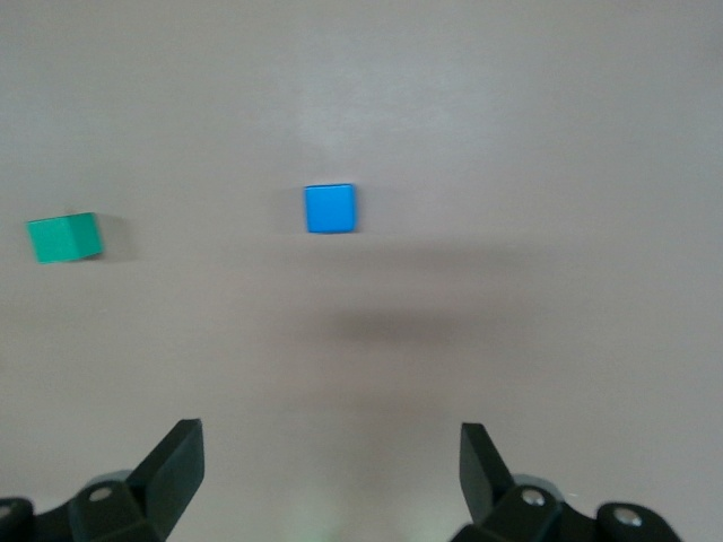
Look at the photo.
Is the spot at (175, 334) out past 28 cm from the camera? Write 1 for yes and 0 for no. 1
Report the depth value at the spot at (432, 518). About 59.9 cm.
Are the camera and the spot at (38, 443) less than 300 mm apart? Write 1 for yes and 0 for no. 0
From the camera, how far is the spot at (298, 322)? About 54.4 cm.
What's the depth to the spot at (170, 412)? About 58.7 cm.
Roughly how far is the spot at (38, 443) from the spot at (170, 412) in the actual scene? About 20.6 cm.
